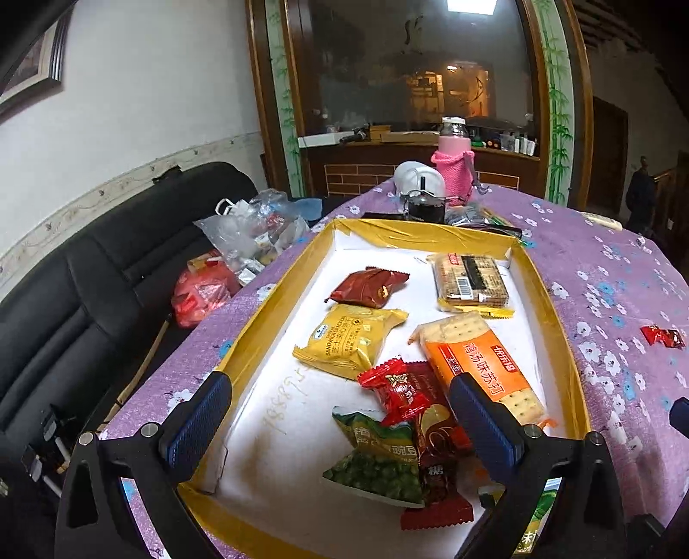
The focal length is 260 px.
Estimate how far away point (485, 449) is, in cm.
7.1
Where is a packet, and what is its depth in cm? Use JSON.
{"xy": [345, 346], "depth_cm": 17.1}
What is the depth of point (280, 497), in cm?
11.9
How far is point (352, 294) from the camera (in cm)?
21.9
